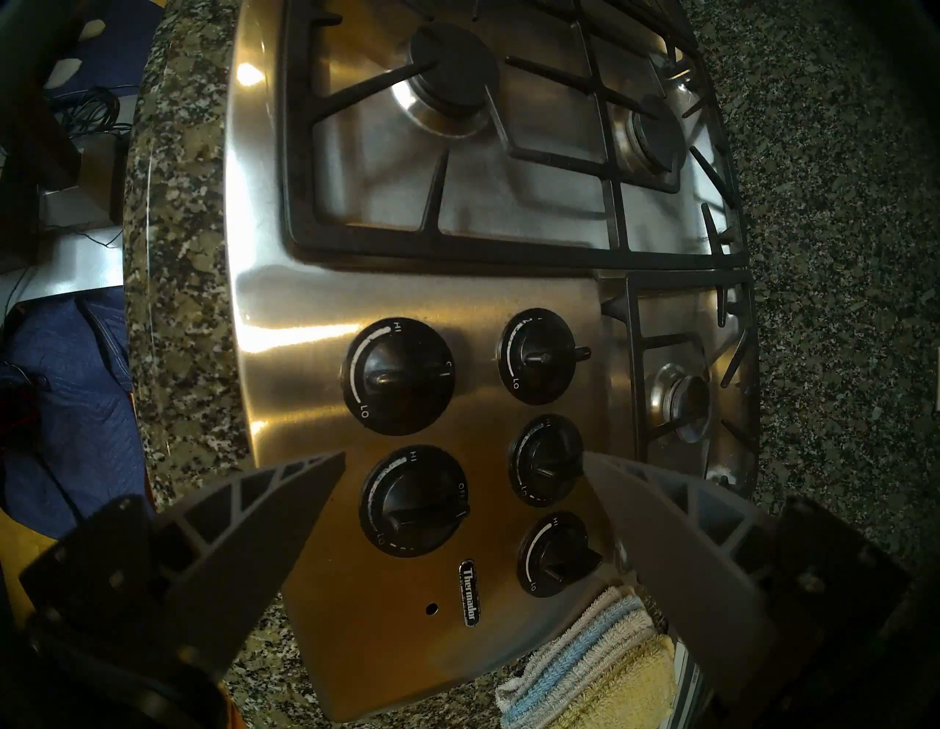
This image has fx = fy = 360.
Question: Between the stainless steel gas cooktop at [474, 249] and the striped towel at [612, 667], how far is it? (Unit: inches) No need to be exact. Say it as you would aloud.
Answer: twelve inches

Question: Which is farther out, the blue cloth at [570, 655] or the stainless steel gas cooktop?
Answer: the blue cloth

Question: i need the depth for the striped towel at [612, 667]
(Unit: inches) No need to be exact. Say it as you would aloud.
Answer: nine inches

